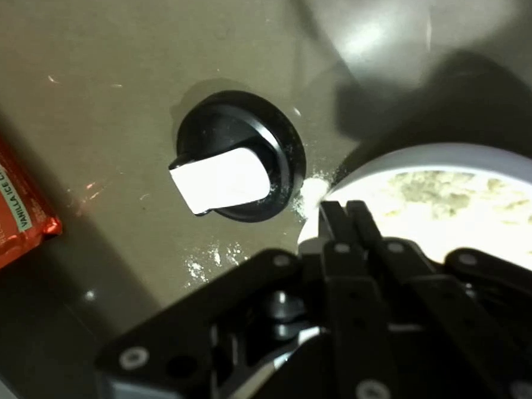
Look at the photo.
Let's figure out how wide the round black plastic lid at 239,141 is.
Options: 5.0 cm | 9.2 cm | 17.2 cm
9.2 cm
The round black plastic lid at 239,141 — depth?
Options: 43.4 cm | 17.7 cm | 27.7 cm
27.7 cm
